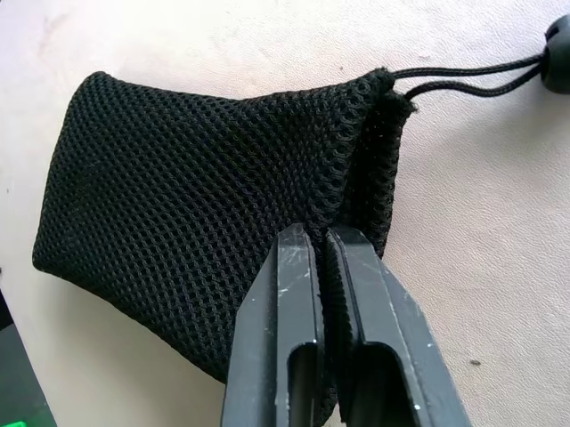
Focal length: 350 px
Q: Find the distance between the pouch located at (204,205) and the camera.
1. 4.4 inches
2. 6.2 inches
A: 1. 4.4 inches
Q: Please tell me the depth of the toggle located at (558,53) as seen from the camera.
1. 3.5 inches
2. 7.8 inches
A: 1. 3.5 inches
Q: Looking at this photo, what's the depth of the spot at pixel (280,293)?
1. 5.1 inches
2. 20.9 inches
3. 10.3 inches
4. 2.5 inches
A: 4. 2.5 inches
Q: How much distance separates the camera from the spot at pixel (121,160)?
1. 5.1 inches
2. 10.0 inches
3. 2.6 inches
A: 1. 5.1 inches
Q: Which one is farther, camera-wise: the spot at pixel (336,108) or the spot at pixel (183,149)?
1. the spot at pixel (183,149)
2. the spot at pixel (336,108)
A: 1. the spot at pixel (183,149)
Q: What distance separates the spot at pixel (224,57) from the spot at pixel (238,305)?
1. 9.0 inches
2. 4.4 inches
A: 2. 4.4 inches
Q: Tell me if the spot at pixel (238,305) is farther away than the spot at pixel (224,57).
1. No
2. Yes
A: 1. No
